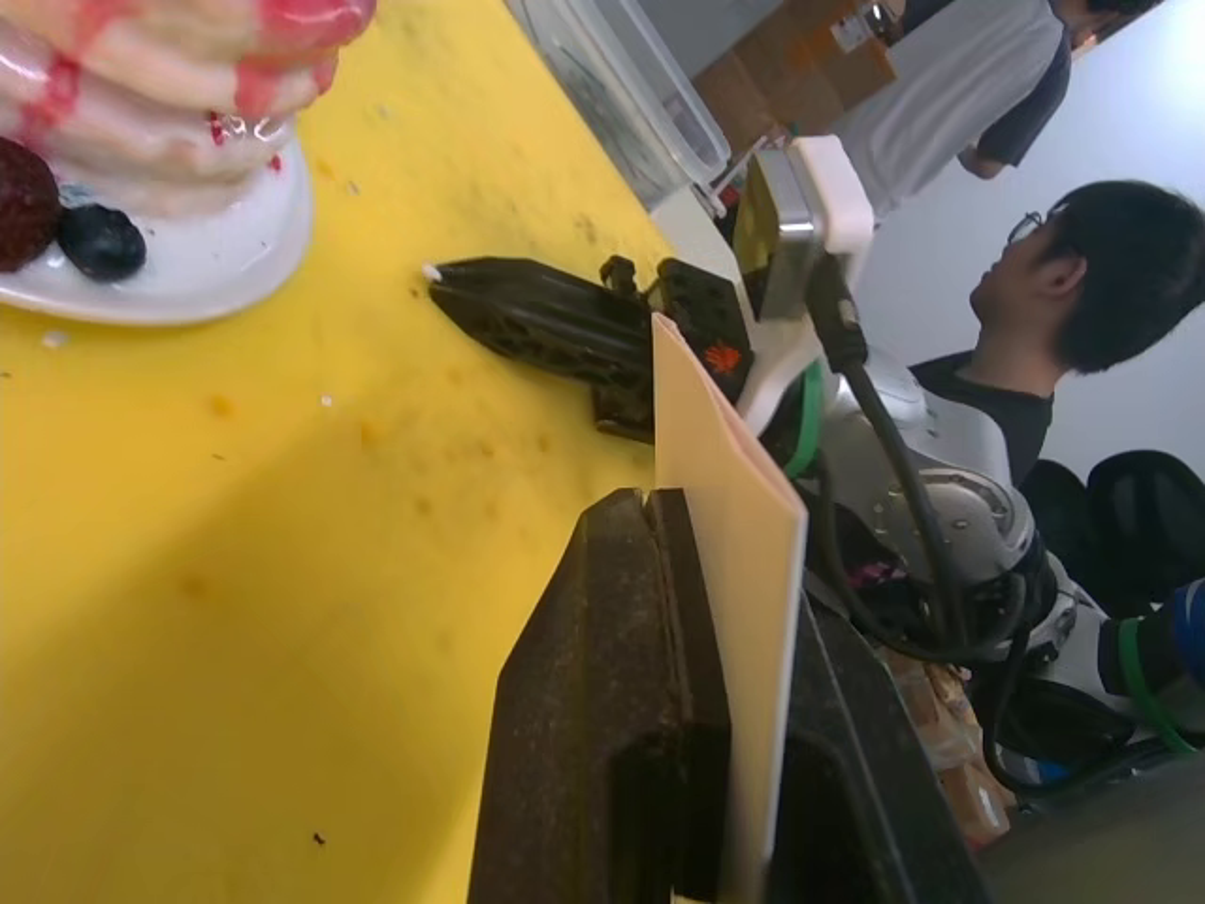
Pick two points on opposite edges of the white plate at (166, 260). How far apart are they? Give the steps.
Actual size ≈ 2.2 cm
Opposite edges: (147, 217), (193, 322)
Apparent size = √((193 - 147)² + (322 - 217)²) = 115 px
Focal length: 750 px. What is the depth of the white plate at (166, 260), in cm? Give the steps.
Distance from the camera = focal length · actual size / apparent size = 750 · 2.2 / 115 = 14.3 cm
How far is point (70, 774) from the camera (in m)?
0.103
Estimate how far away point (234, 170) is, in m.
0.150
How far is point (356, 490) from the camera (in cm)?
16.9
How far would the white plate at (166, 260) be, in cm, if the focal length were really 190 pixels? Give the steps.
Distance from the camera = focal length · actual size / apparent size = 190 · 2.2 / 115 = 3.6 cm
